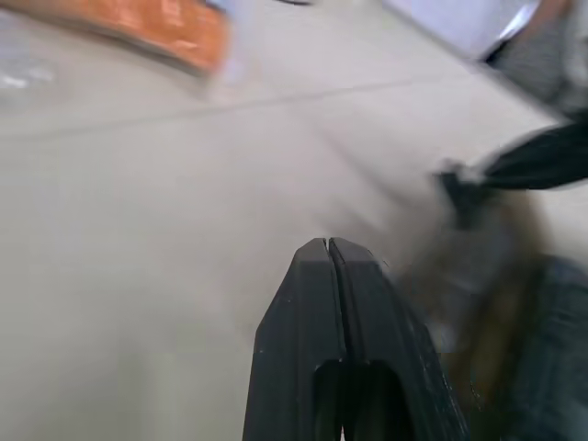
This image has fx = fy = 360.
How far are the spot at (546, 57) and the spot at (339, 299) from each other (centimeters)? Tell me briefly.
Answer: Approximately 106.4 centimeters.
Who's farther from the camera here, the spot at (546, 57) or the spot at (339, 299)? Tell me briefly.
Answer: The spot at (546, 57), by depth.
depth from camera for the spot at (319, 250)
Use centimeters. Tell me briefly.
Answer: Roughly 8.3 centimeters from the viewpoint.
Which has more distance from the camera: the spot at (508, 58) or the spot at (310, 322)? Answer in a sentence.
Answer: The spot at (508, 58) is further.
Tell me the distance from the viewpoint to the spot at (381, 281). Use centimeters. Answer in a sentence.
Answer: It's about 7.1 centimeters away.
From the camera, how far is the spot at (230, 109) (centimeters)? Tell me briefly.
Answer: About 25.5 centimeters from the camera.
